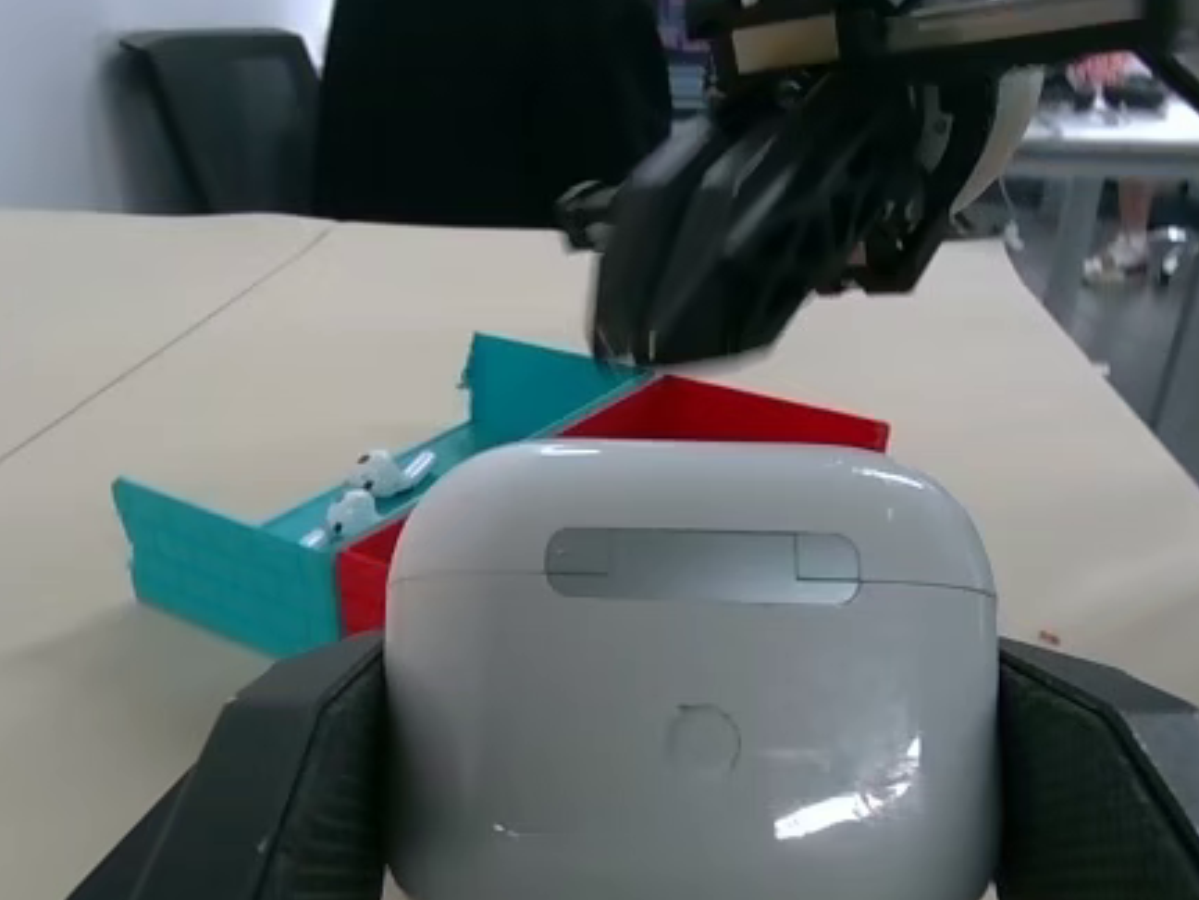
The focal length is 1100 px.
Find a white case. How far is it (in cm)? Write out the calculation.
Position in the image: (692, 673)
Opposite edges: (392, 706), (995, 706)
Apparent size = 995 - 392 = 603 px
Real size ≈ 5.0 cm
Depth = focal length × real size / apparent size = 1100 × 5.0 / 603 = 9.1 cm
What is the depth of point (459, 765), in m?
0.087
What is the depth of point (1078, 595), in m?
0.329
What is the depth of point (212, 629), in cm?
29.4
